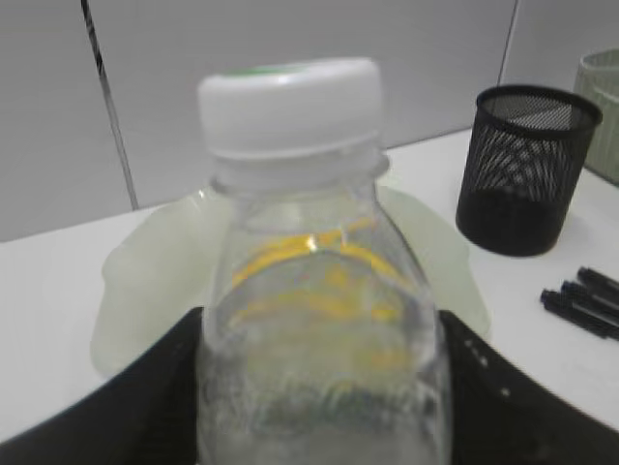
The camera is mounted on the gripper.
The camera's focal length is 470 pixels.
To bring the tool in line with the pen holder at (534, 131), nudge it right.
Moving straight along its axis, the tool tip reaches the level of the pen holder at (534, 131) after 207 mm.
